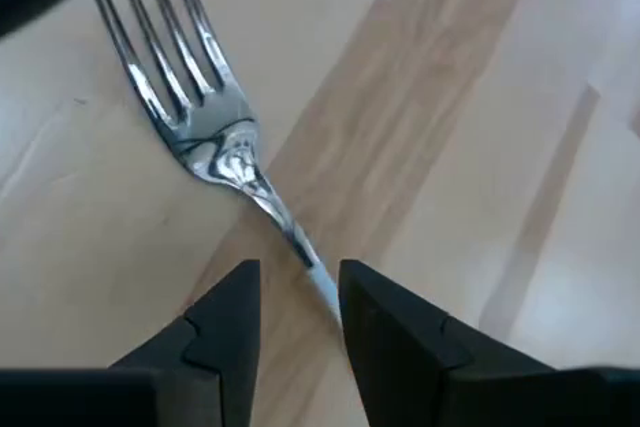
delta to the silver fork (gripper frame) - Left by 3 cm, up by 3 cm, forward by 3 cm.
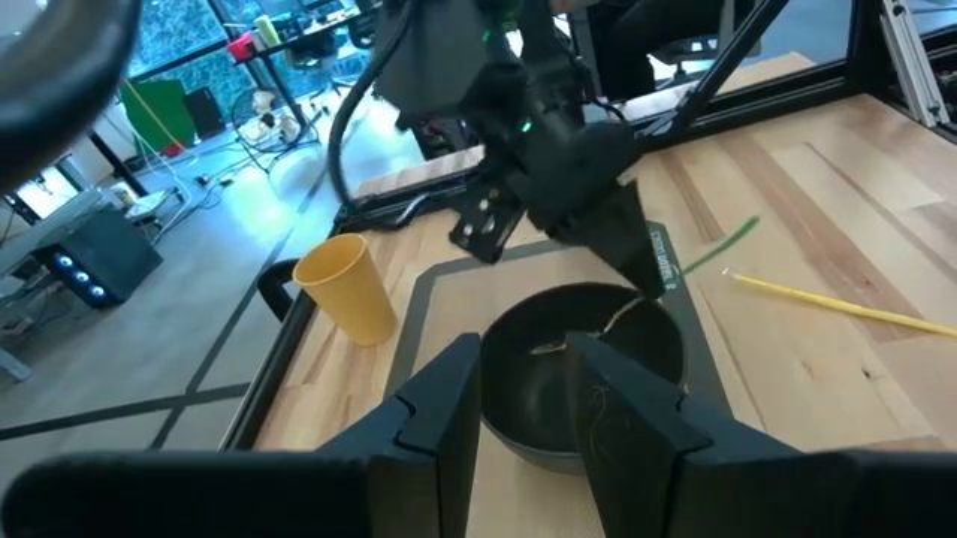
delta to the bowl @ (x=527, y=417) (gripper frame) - Right by 2 cm, down by 18 cm, forward by 23 cm.
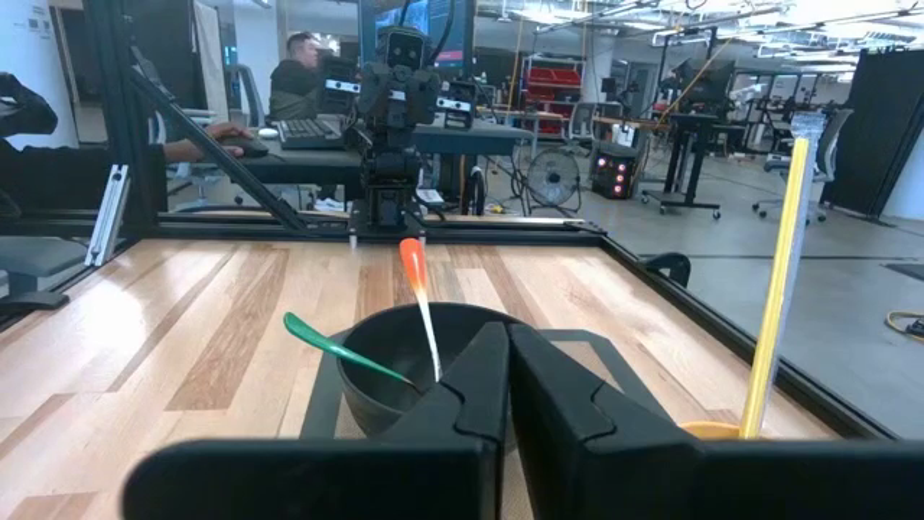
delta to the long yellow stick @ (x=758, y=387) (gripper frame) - Right by 13 cm, down by 8 cm, forward by 9 cm.
